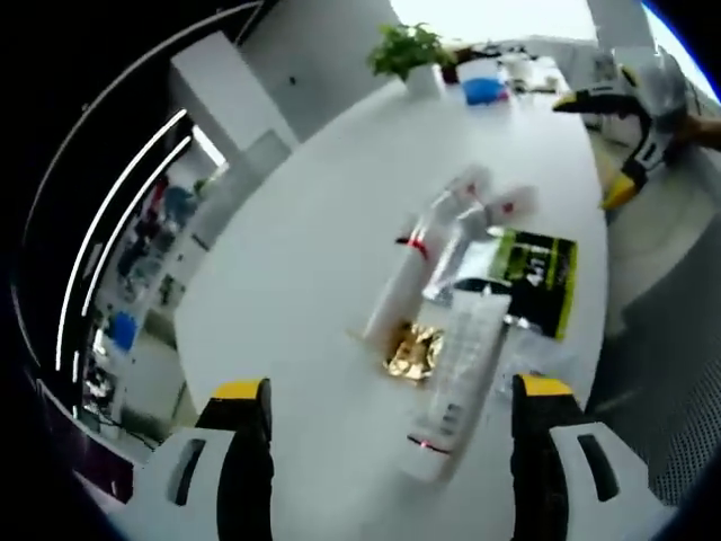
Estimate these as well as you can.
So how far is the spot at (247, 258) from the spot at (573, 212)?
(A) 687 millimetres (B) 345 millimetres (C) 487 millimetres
(A) 687 millimetres
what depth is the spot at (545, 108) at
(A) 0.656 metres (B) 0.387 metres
(B) 0.387 metres
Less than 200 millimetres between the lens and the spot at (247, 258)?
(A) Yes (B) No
(B) No
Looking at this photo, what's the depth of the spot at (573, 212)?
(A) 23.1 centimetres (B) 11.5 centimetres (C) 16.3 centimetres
(A) 23.1 centimetres
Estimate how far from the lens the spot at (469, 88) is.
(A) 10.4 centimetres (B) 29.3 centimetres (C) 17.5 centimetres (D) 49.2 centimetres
(D) 49.2 centimetres
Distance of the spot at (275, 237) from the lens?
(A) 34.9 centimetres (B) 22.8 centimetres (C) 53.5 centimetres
(C) 53.5 centimetres
